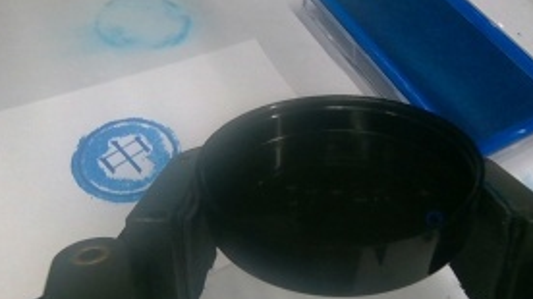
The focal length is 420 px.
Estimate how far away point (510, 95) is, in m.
0.207
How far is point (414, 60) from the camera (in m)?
0.212
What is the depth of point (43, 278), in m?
0.144
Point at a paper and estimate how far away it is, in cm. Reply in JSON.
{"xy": [35, 201], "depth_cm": 15.9}
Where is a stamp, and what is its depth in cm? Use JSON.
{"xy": [126, 151], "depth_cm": 17.6}
